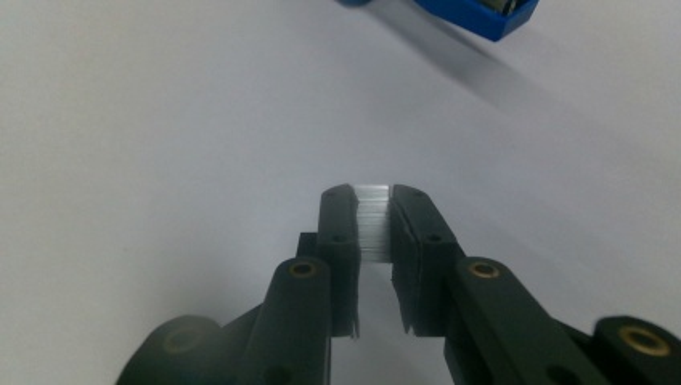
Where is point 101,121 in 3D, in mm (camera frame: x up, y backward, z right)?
(35, -173, -119)

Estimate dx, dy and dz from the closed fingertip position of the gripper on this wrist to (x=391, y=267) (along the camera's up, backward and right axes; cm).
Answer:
(-2.2, -2.1, 1.1)

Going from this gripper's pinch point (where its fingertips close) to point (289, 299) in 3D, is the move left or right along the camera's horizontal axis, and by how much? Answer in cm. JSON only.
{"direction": "left", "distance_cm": 1.7}

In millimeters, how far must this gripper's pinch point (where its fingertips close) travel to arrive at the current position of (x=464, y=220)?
49

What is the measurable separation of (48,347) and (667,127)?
26.7cm

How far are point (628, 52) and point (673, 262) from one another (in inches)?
4.17

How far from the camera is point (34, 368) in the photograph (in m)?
0.13

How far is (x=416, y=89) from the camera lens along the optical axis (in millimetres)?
169

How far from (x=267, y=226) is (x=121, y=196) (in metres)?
0.07

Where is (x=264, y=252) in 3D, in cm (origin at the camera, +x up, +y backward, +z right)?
(-2.4, -14.0, -3.0)

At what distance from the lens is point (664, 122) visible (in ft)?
0.50

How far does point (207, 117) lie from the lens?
169 mm

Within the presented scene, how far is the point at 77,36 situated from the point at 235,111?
117mm

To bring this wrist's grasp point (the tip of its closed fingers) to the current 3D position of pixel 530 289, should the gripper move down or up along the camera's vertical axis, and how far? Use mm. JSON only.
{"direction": "down", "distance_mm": 29}

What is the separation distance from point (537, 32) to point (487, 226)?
11.4 cm

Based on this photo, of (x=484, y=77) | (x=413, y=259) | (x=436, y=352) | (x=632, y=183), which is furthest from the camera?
(x=484, y=77)

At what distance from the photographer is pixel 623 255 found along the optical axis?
12.9cm

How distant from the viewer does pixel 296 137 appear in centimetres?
16.1

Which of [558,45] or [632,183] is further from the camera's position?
[558,45]

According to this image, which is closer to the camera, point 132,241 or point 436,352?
point 436,352

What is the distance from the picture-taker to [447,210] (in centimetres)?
14.1

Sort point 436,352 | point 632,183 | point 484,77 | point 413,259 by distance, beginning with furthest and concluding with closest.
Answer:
1. point 484,77
2. point 632,183
3. point 436,352
4. point 413,259

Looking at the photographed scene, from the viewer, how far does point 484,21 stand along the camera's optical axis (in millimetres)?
144

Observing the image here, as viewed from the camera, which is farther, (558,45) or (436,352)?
(558,45)

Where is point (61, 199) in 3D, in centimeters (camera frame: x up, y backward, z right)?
(-0.4, -15.6, -12.5)

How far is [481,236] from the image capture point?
0.14 metres

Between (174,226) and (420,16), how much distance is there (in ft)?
0.54
